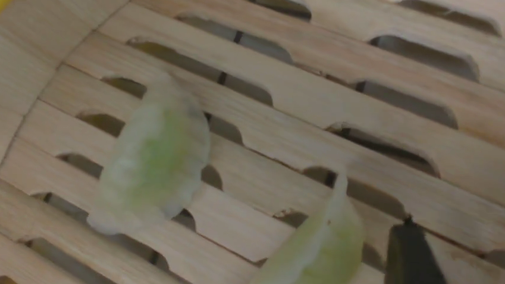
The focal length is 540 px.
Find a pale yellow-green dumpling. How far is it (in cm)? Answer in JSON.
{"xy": [149, 184], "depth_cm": 14.9}
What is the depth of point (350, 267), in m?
0.132
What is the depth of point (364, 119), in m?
0.148
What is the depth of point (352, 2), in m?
0.162
